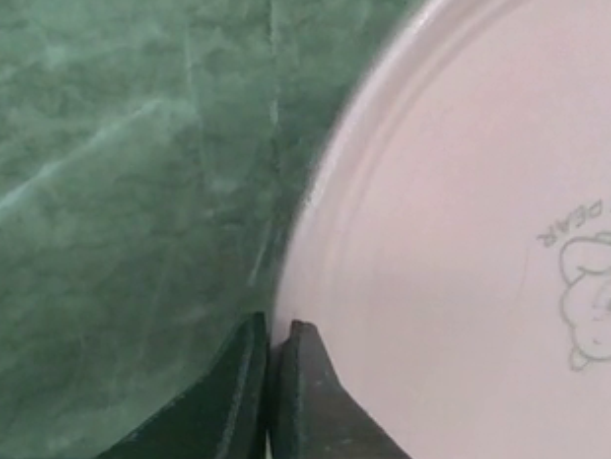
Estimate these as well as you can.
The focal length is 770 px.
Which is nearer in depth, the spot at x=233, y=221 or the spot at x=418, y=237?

the spot at x=418, y=237

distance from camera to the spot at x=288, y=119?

around 286 mm

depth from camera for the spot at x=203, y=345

around 259 mm

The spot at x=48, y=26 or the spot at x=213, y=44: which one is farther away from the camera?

the spot at x=213, y=44

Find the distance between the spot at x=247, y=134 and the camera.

around 273 mm

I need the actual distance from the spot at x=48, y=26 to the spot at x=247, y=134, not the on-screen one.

around 76 mm

